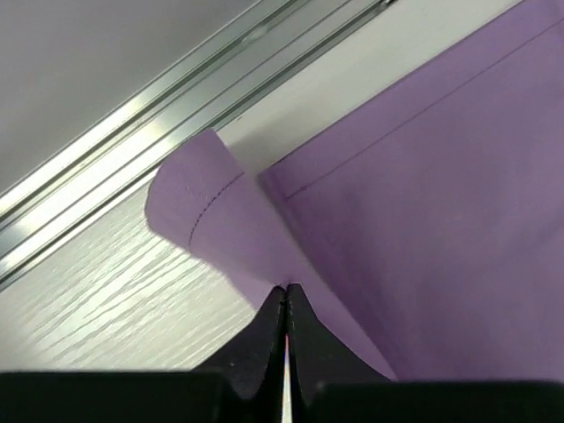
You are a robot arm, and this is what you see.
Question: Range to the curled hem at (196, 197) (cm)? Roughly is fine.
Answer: 18

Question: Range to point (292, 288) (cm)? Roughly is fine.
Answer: 14

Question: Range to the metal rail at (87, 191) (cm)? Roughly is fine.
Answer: 27

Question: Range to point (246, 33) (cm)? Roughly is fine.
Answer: 29

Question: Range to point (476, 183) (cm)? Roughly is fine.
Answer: 24

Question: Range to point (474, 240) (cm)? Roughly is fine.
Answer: 24

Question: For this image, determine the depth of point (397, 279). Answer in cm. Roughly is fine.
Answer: 24

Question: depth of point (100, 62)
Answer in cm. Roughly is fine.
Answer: 24

